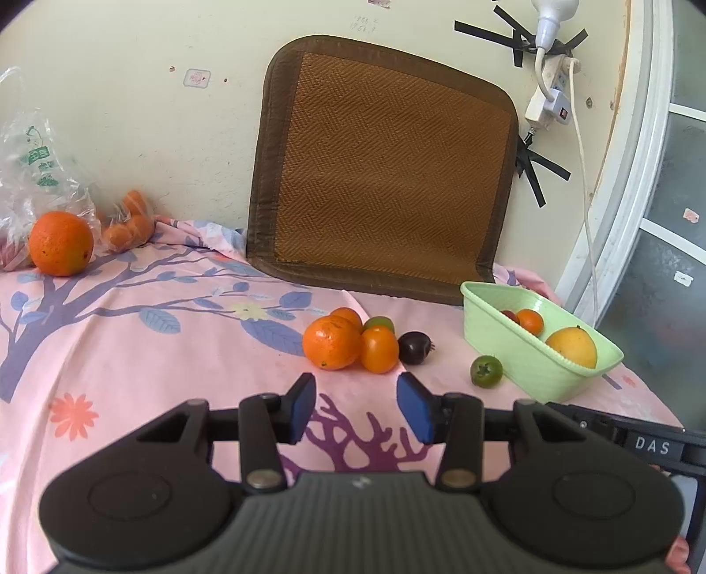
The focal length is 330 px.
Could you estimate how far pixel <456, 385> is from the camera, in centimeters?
About 25 centimeters
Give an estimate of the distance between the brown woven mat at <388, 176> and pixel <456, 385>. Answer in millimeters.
About 298 millimeters
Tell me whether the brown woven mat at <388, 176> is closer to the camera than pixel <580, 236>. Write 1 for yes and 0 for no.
1
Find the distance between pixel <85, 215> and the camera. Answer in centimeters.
About 23 centimeters
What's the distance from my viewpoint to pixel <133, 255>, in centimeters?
About 30 centimeters
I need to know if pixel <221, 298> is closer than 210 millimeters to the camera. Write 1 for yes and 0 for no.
0
